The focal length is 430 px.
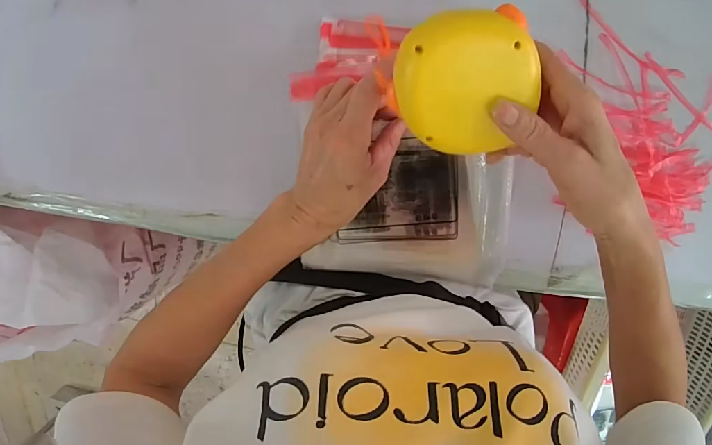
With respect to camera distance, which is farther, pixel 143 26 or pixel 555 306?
pixel 555 306

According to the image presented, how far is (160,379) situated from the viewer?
291mm

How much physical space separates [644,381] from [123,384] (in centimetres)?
40.3

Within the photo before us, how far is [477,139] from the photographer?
238 mm

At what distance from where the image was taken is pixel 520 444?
17.6 cm

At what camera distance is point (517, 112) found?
0.219 metres

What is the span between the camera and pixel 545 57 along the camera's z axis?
0.218 metres

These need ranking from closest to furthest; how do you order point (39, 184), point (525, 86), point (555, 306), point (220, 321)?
point (525, 86) < point (220, 321) < point (39, 184) < point (555, 306)

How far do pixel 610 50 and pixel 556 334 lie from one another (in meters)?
0.521

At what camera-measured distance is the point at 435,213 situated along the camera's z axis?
35.0cm

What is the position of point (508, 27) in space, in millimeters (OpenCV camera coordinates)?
(85, -108, 209)

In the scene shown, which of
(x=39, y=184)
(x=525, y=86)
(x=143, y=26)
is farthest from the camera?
(x=39, y=184)

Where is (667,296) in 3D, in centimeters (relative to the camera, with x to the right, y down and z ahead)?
(21.6, 4.6, 23.4)

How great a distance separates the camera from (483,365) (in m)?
0.212

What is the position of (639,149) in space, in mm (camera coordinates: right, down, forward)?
(264, -71, 330)

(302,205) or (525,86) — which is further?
(302,205)

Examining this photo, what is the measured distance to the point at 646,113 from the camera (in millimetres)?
325

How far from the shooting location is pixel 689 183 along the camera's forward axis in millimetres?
337

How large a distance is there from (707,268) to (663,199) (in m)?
0.115

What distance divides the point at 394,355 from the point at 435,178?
0.560 ft

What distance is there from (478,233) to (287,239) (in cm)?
15.1

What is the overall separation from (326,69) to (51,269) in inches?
14.61
